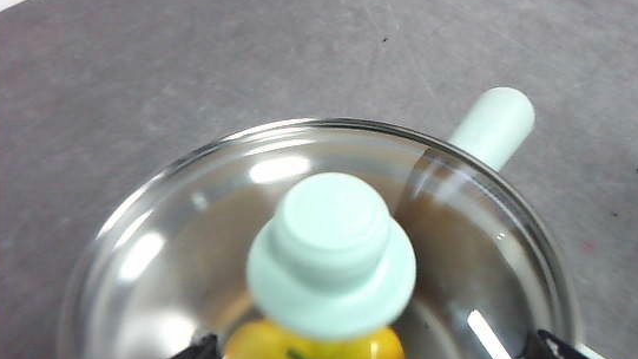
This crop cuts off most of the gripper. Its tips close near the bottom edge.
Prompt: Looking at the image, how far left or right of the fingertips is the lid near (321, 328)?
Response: It's 1.6 centimeters left.

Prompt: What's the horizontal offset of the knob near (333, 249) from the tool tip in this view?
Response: Close to 1.2 centimeters left.

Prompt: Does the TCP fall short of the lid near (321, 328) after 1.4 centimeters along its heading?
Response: yes

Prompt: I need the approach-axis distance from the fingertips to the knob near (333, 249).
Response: Approximately 2.0 centimeters.

